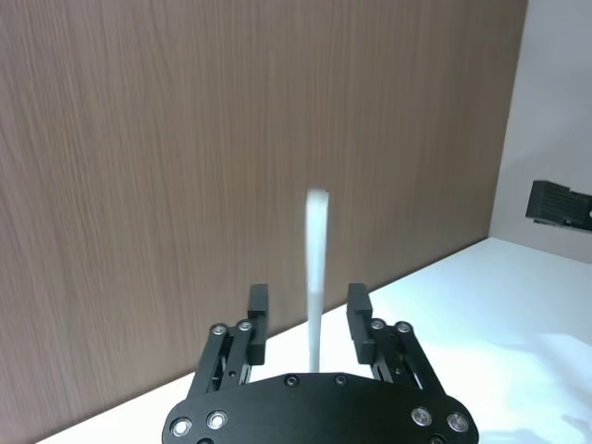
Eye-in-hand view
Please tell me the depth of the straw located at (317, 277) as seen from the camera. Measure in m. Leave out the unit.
0.165
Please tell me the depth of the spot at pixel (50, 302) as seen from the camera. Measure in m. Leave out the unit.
0.295
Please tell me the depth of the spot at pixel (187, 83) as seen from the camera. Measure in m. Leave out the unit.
0.315
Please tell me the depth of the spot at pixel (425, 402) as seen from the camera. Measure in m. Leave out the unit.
0.129
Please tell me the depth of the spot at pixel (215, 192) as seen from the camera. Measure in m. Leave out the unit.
0.361
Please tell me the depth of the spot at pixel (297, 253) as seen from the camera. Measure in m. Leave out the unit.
0.455
